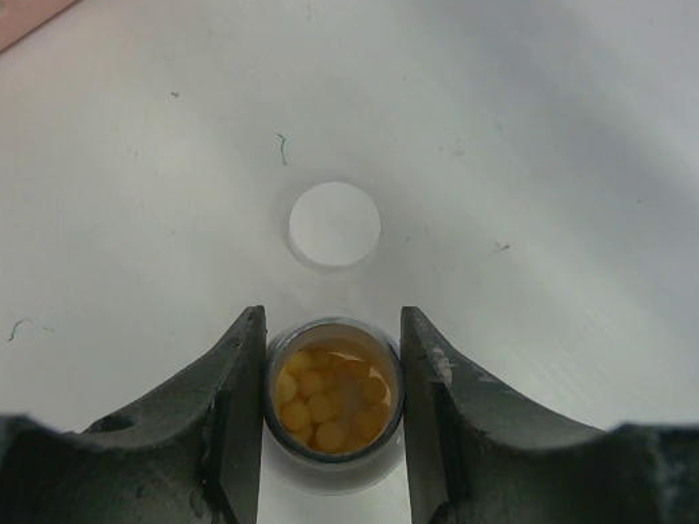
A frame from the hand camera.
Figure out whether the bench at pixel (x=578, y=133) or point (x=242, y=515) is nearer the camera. point (x=242, y=515)
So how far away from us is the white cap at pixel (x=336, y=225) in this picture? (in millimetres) 223
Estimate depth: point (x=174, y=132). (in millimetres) 241
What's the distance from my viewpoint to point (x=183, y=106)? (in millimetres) 246
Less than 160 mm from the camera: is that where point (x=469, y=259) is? No
